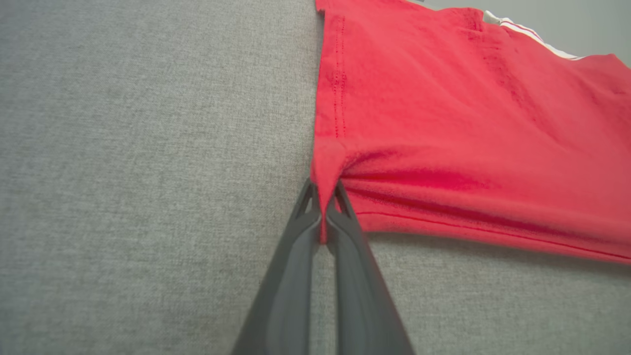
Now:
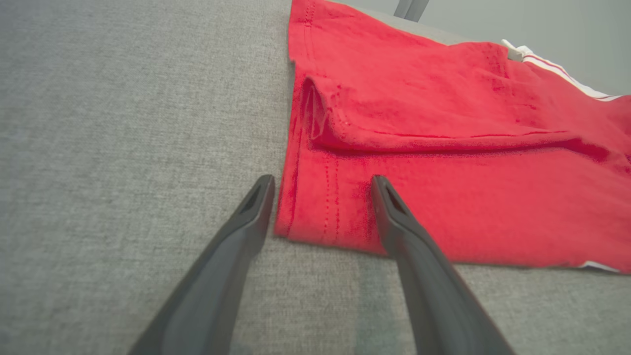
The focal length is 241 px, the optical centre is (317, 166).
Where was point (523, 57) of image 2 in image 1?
[501, 22]
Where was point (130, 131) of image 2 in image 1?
[225, 38]
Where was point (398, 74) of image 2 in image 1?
[394, 24]
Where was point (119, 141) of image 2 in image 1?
[220, 42]
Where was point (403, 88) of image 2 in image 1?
[398, 32]
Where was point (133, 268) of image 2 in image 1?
[240, 95]
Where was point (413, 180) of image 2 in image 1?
[400, 76]
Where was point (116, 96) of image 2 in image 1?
[211, 21]
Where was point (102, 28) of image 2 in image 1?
out of view
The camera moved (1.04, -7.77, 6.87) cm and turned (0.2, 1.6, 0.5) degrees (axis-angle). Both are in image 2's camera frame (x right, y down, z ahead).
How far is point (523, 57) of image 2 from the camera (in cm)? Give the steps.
Same point in image 1: (501, 22)
Lens distortion: small
Corrected for the turn = (501, 22) rotated by (-0.2, -1.6, -0.5) degrees = (489, 25)
Parallax in x = 489 - 523 = -34 px
Pixels from centre = 489 - 317 = 172 px
Depth = (focal length × move right - pixels from centre × move ahead) / parallax = (241 × 1.04 - 172 × 6.87) / (-34) = (250.64 - 1181.64) / (-34) = -931 / (-34) = 27.4 cm
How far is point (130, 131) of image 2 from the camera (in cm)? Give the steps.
Same point in image 1: (225, 38)
Lens distortion: small
Corrected for the turn = (225, 38) rotated by (-0.2, -1.6, -0.5) degrees = (216, 38)
Parallax in y = 38 - 131 = -93 px
Pixels from centre = 38 - 166 = -128 px
Depth = (focal length × move down - pixels from centre × move ahead) / parallax = (241 × (-7.77) - (-128) × 6.87) / (-93) = (-1872.57 - (-879.36)) / (-93) = -993.21 / (-93) = 10.7 cm
